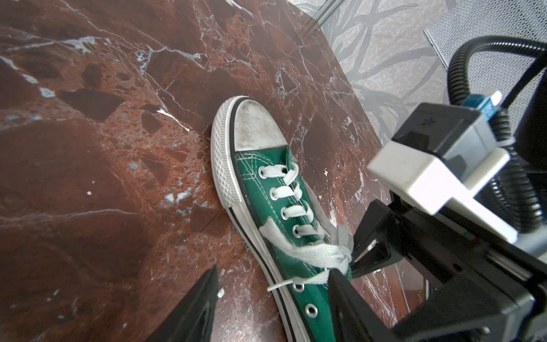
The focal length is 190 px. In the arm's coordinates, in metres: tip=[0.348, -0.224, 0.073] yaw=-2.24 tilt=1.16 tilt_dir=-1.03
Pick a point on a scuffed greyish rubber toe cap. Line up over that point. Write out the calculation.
Scuffed greyish rubber toe cap: at (257, 132)
Spot straight below the gripper: (212, 287)
Gap right in the picture ~ 0.001 m
Gap up in the picture ~ 0.105 m
Picture right, in the arm's axes = (cos(yaw), sin(yaw)) = (cos(-2.24), sin(-2.24)) = (-0.620, -0.784)
Picture up, in the arm's axes = (-sin(yaw), cos(yaw)) = (0.784, -0.620)
Move = gap right * picture right + gap up * picture up = 0.001 * (-0.620, -0.784) + 0.105 * (0.784, -0.620) = (0.082, -0.066) m
New position = tip + move = (0.348, -0.224) + (0.082, -0.066) = (0.430, -0.290) m
Length of the move = sqrt(0.082**2 + (-0.066)**2) = 0.105 m
Lined up before moving (within 0.02 m)? 0.105 >= 0.02, so no
